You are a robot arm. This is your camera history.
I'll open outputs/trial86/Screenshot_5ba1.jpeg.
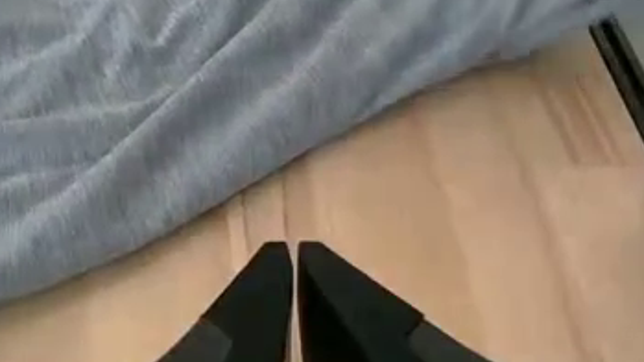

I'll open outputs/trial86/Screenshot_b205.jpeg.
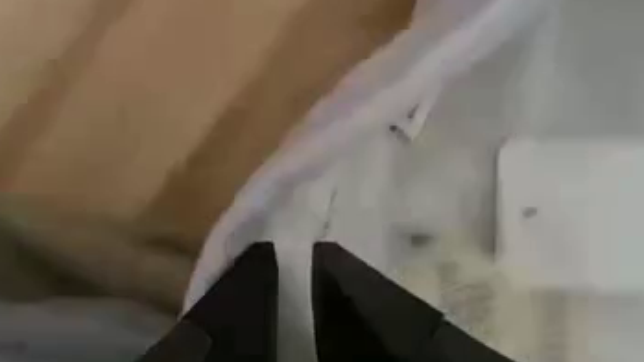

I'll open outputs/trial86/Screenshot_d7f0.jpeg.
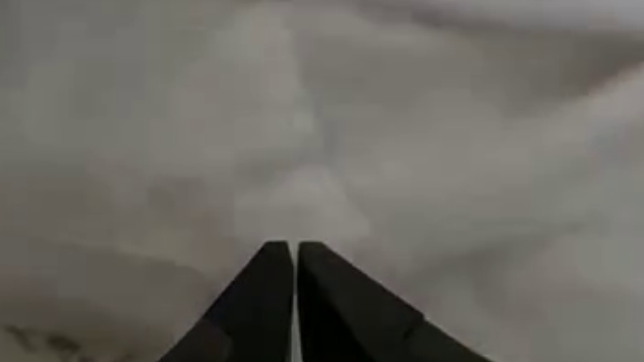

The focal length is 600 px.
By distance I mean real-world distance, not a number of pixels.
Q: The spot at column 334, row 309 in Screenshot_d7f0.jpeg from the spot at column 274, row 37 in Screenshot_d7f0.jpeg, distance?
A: approx. 8 cm
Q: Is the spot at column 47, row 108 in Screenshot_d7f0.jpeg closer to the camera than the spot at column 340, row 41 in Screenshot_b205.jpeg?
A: yes
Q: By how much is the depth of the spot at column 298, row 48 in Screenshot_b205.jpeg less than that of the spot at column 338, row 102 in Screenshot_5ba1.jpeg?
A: 11 cm
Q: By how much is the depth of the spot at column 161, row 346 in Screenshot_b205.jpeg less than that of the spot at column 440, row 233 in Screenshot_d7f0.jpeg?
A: 8 cm
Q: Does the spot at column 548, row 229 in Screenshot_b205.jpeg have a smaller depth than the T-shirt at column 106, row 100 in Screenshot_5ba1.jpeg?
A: yes
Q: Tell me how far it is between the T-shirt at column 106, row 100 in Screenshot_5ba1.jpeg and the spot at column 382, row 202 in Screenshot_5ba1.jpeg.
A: approx. 12 cm
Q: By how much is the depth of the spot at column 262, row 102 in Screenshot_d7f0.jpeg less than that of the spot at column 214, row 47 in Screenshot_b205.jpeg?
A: 2 cm
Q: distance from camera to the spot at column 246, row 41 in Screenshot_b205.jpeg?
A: approx. 16 cm
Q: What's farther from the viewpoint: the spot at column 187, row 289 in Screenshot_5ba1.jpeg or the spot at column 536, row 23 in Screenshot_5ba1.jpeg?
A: the spot at column 536, row 23 in Screenshot_5ba1.jpeg
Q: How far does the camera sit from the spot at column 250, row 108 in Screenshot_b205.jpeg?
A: approx. 16 cm
